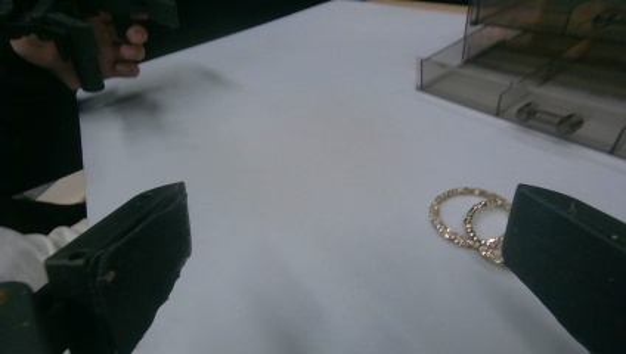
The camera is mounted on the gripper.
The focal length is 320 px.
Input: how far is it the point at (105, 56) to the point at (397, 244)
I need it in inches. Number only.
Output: 14.2
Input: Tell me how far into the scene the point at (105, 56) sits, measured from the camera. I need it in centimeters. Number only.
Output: 34.3
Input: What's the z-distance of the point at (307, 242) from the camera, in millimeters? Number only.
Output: 180
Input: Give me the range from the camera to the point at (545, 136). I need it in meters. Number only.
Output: 0.216
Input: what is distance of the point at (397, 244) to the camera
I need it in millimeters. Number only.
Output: 169
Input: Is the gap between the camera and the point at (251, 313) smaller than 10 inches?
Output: yes
